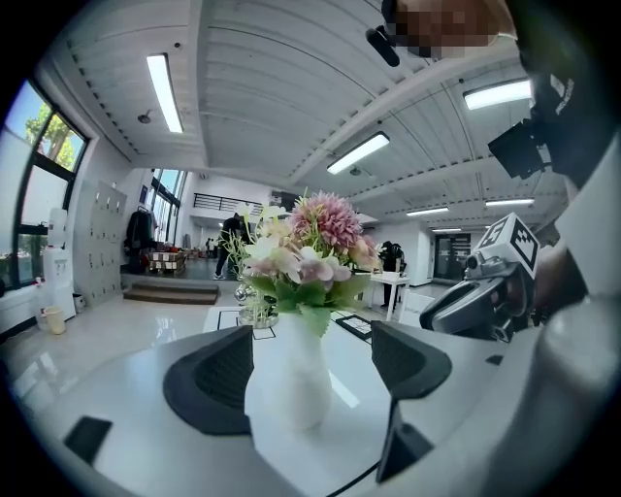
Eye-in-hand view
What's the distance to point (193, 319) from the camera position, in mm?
It's 1659 mm away.

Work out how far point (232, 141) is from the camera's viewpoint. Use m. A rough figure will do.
Looks like 2.02 m.

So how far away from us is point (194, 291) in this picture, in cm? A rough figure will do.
Its depth is about 237 cm.

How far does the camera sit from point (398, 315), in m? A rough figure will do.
I'd say 2.49 m.

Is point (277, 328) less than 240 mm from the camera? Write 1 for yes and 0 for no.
0

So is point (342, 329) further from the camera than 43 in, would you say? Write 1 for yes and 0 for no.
0

